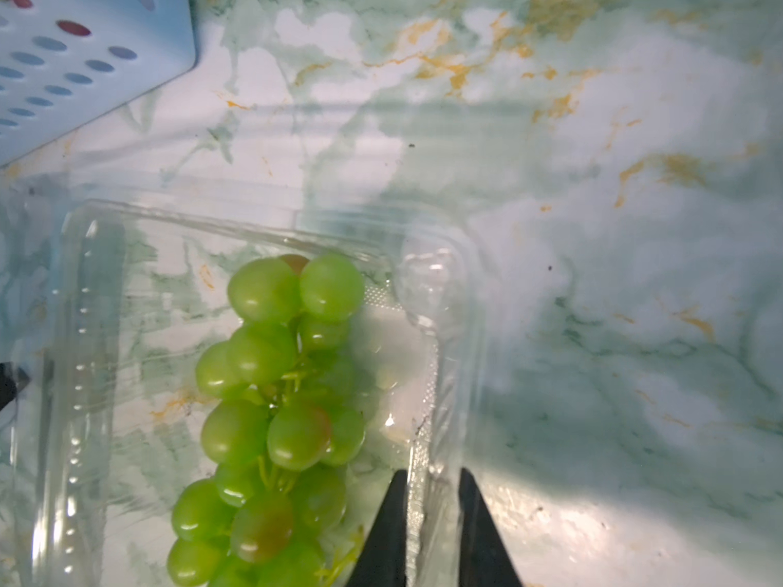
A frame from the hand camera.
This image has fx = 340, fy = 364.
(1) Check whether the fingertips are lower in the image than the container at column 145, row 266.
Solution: yes
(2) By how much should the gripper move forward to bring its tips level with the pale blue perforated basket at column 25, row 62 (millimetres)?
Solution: 101 millimetres
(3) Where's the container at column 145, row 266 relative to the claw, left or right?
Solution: left
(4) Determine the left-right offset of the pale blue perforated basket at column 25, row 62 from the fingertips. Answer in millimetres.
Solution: left 164 millimetres
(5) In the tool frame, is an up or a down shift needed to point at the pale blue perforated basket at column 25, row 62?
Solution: up
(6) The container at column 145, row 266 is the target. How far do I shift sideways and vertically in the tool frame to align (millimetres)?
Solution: left 140 millimetres / up 23 millimetres
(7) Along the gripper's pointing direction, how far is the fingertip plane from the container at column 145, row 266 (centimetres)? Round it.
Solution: 9 centimetres
